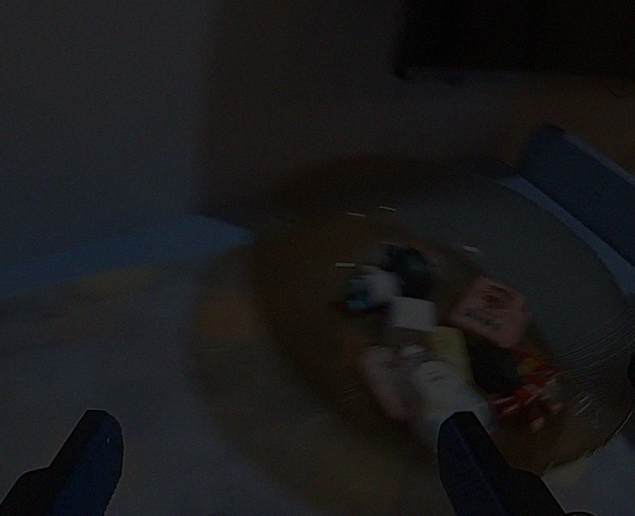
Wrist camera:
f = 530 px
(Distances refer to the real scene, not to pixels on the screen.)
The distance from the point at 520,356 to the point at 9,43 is 39 centimeters.
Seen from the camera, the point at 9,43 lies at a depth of 26 centimeters.
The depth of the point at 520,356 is 35 centimeters.
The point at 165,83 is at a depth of 35 centimeters.
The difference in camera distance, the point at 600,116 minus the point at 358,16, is 39 centimeters.
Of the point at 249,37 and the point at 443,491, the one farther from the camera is the point at 249,37.
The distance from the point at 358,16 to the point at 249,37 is 10 centimeters.
